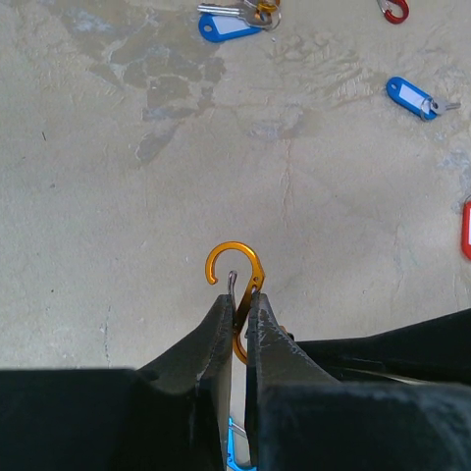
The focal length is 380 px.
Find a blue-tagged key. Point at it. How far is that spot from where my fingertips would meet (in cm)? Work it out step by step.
Where the fingertips would meet: at (243, 303), depth ≈ 14.8 cm
Blue-tagged key: at (215, 28), depth ≈ 26.3 cm
Ahead = object depth − fingertip depth = 26.3 − 14.8 = 11.5 cm
Right of the fingertips ≈ -2.6 cm
Down from the fingertips ≈ -17.1 cm
Straight-line distance = √(ahead² + right² + down²) = √(11.5² + (-2.6)² + (-17.1)²) = 20.8 cm
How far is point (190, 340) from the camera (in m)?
0.096
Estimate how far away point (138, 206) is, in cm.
23.7
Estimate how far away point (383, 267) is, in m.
0.277
